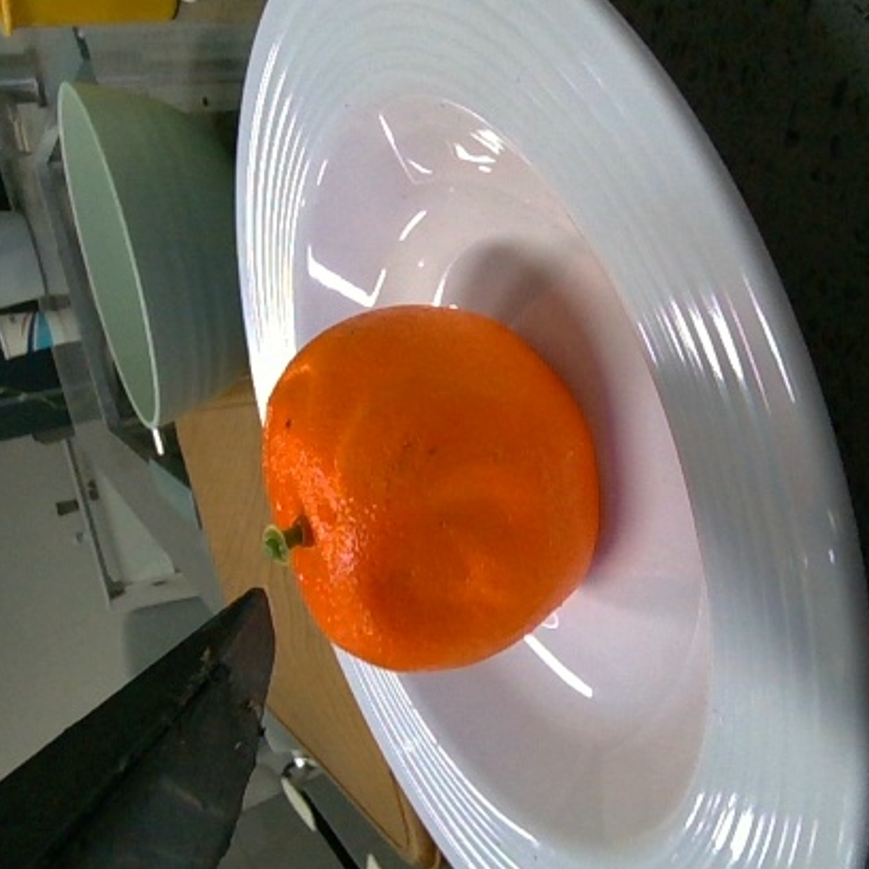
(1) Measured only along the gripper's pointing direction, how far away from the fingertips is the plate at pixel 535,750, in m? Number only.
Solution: 0.055
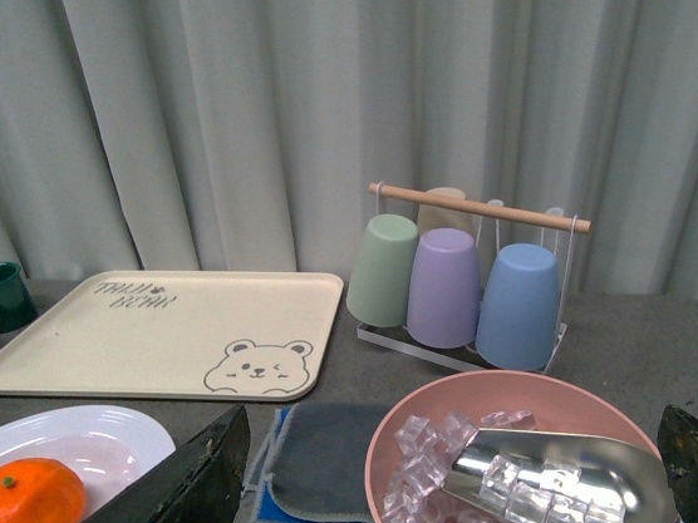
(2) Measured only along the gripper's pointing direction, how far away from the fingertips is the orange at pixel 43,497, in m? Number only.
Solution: 0.167
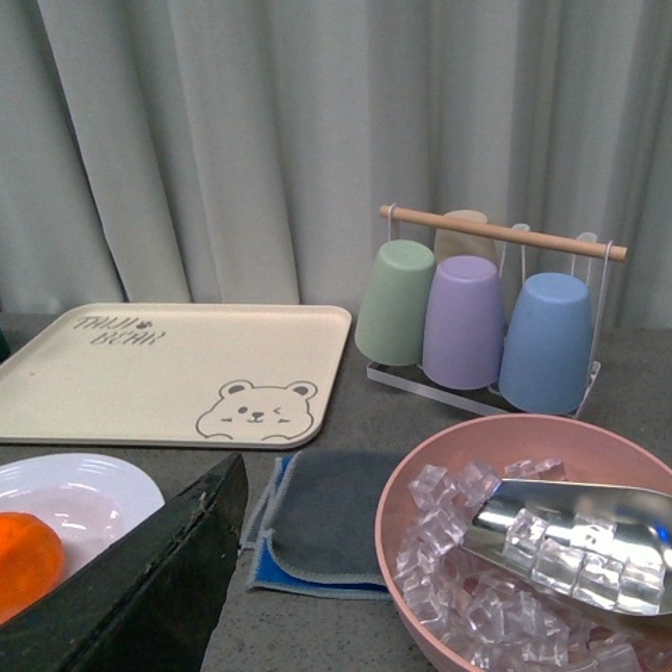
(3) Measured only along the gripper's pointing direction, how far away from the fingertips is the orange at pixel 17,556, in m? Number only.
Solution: 0.167
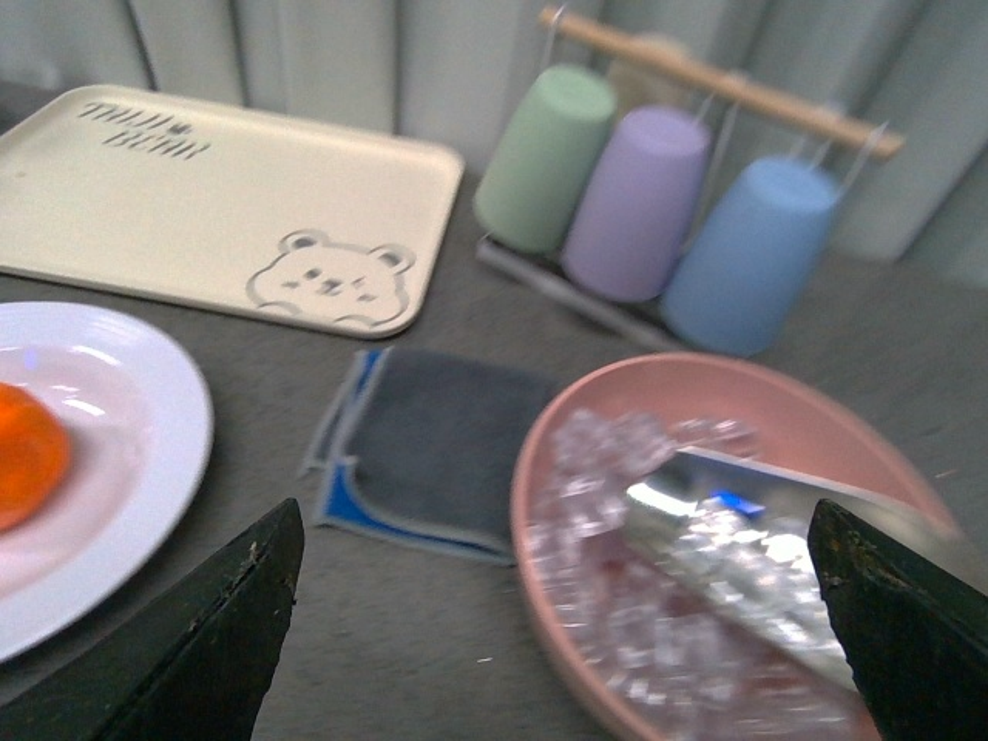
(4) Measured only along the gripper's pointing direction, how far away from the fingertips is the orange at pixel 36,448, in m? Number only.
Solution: 0.172
